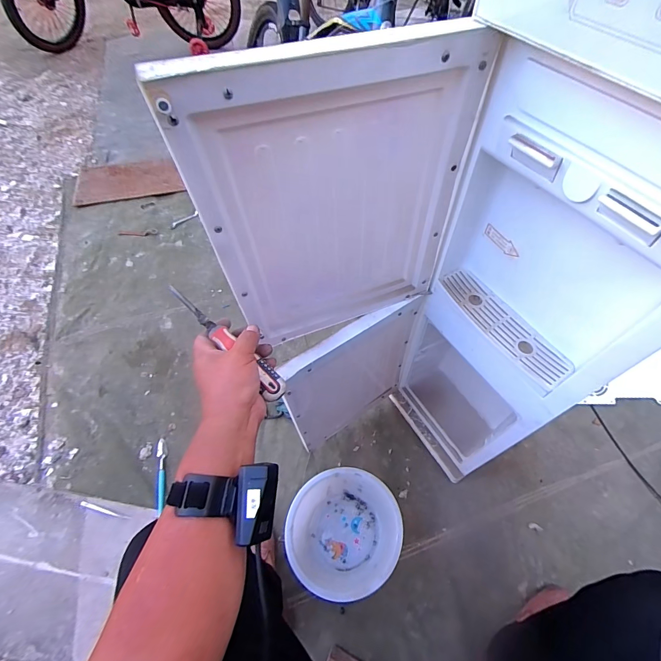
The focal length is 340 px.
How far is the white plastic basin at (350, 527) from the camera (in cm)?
78.6
